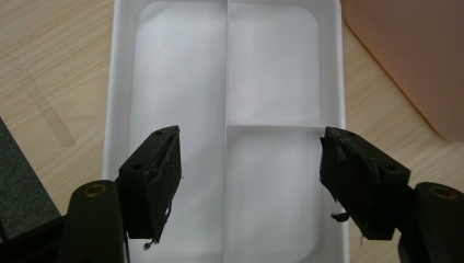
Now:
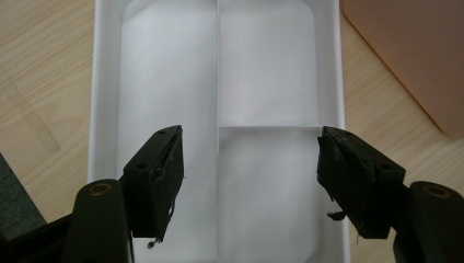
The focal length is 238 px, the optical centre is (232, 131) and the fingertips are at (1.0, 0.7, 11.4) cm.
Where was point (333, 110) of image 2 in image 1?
[334, 111]
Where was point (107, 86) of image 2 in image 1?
[122, 84]
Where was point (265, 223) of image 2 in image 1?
[268, 220]
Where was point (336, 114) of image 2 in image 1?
[337, 115]
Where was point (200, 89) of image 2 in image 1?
[209, 89]
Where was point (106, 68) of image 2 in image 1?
[122, 68]
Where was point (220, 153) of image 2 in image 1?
[226, 151]
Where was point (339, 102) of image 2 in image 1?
[341, 104]
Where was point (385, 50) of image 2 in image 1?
[384, 57]
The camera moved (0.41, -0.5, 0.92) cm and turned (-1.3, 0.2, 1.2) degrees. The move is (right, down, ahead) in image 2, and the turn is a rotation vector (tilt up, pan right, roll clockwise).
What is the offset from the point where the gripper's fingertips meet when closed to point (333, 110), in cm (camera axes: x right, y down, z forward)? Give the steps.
In image 1: (334, 111)
Lens distortion: small
Without the rotation = (334, 111) rotated by (1.3, -0.2, -1.2) degrees = (333, 103)
Shift in y = 103 - 110 = -7 px, too small to triangulate
Estimated depth ≈ 15.8 cm
Right of the camera = (x - centre x) * depth / focal length = (333 - 232) * 15.8 / 238 = 6.7 cm
Down from the camera = (y - centre y) * depth / focal length = (110 - 131) * 15.8 / 238 = -1.4 cm
Offset = (right, down, depth) - fingertips = (6.7, -1.4, 15.8) - (1.0, 0.7, 11.4) = (5.7, -2.1, 4.4) cm
Between the fingers? no
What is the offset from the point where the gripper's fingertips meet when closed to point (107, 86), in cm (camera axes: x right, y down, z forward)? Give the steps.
In image 1: (122, 84)
Lens distortion: small
Without the rotation = (122, 84) rotated by (1.3, -0.2, -1.2) degrees = (119, 81)
Shift in x = 119 - 107 = 12 px
Pixels from centre = 119 - 232 = -113 px
Depth = (focal length * move right - pixels from centre * move ahead) / shift = (238 * 0.41 - (-113) * 0.92) / 12 = (97.58 - (-103.96)) / 12 = 201.54 / 12 = 16.8 cm
Right of the camera = (x - centre x) * depth / focal length = (107 - 232) * 16.8 / 238 = -8.8 cm
Down from the camera = (y - centre y) * depth / focal length = (86 - 131) * 16.8 / 238 = -3.2 cm
Offset = (right, down, depth) - fingertips = (-8.8, -3.2, 16.8) - (1.0, 0.7, 11.4) = (-9.8, -3.9, 5.4) cm
Between the fingers? no
